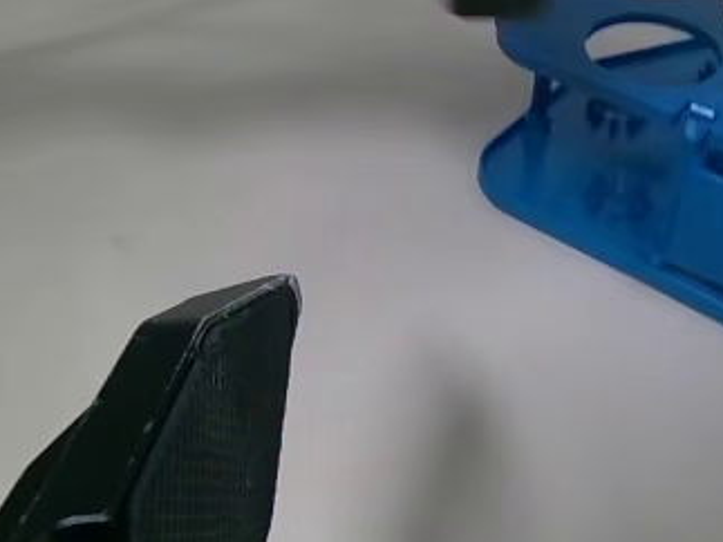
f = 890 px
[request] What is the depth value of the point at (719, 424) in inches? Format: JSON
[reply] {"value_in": 7}
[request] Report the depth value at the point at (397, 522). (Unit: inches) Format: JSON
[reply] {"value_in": 6}
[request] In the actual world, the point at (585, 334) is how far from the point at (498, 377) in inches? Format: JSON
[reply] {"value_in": 1}
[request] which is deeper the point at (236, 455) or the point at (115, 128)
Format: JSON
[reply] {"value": "point at (115, 128)"}
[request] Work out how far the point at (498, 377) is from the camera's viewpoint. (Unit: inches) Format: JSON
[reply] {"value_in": 7}
